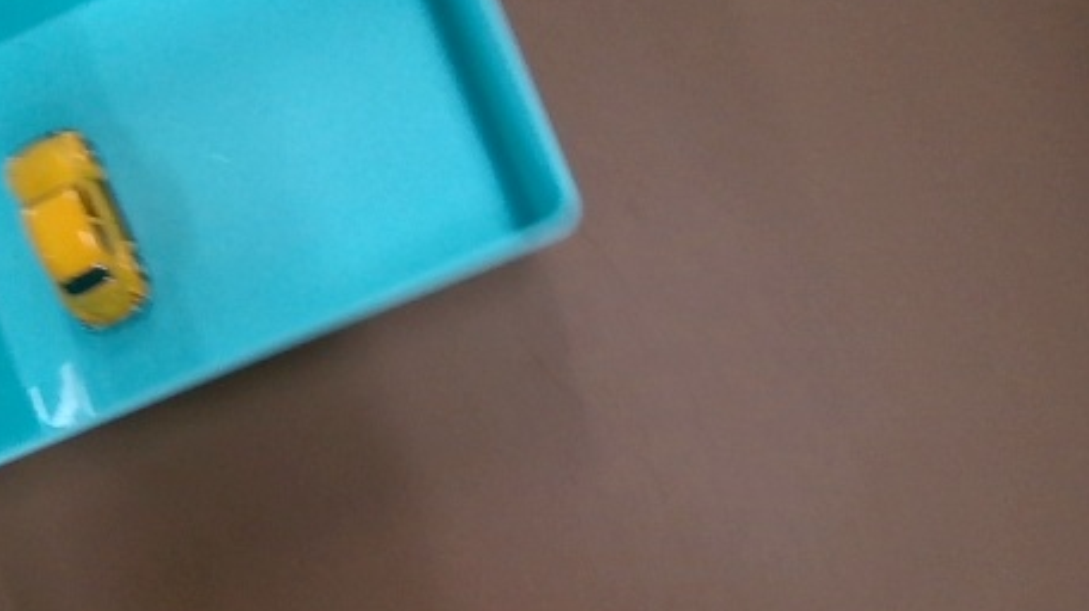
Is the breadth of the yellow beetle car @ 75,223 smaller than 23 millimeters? nope
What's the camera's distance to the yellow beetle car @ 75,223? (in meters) 0.476 meters
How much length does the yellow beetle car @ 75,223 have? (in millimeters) 107 millimeters
